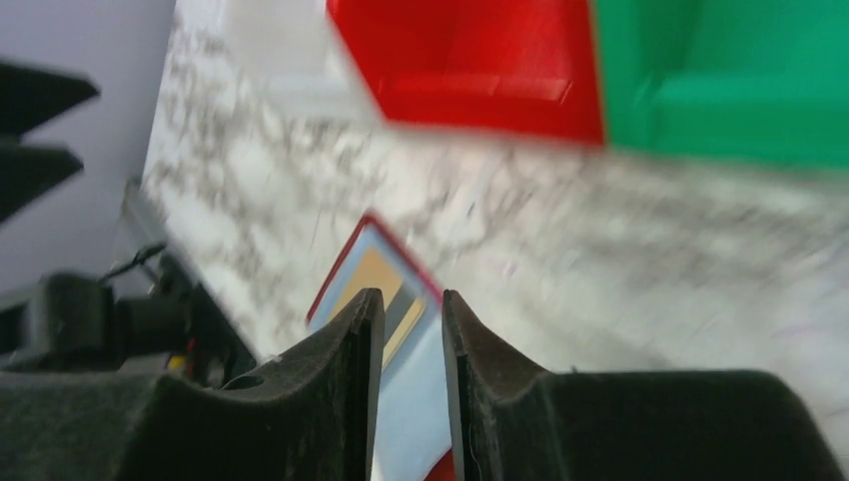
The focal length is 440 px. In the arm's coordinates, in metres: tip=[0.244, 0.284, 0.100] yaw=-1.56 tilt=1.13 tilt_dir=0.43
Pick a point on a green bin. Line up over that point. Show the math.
Green bin: pixel (697, 100)
Going straight down, the gripper lands at: (529, 294)
Offset right in the image ≈ 0.083 m
Offset up in the image ≈ 0.058 m
Image right, in the arm's axes = (cos(yaw), sin(yaw)) = (cos(-1.56), sin(-1.56)) = (0.011, -1.000)
Image up, in the arm's axes = (-sin(yaw), cos(yaw)) = (1.000, 0.011)
Move = offset right * image right + offset up * image up = 0.083 * (0.011, -1.000) + 0.058 * (1.000, 0.011) = (0.059, -0.082) m
Target = tip + move = (0.244, 0.284) + (0.059, -0.082) = (0.303, 0.202) m
Distance to move = sqrt(0.059^2 + (-0.082)^2) = 0.101 m
Lined up already (within 0.02 m)? 0.101 >= 0.02, so no
